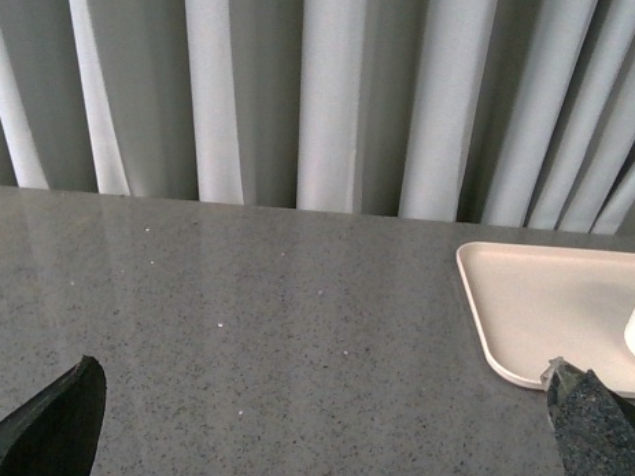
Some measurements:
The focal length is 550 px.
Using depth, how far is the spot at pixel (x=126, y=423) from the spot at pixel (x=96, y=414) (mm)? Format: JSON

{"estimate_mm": 321}

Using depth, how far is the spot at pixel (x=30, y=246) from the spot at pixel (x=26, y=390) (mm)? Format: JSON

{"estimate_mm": 240}

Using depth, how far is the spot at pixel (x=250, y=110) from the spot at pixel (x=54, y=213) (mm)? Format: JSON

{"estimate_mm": 279}

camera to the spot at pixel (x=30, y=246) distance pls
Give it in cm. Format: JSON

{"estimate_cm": 59.0}

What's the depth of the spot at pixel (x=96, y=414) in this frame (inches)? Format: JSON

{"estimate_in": 3.6}

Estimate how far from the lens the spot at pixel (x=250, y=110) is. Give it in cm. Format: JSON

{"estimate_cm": 64.3}

